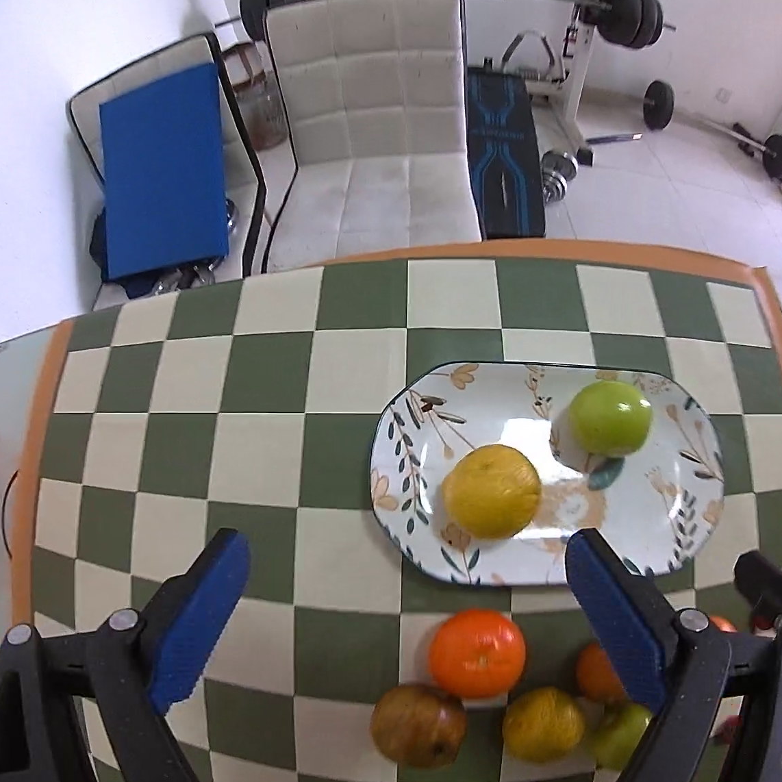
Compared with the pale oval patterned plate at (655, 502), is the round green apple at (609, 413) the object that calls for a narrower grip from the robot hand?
yes

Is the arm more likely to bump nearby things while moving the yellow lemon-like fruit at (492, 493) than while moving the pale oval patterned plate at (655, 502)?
no

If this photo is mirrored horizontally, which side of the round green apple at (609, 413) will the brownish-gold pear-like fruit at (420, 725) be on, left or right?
right

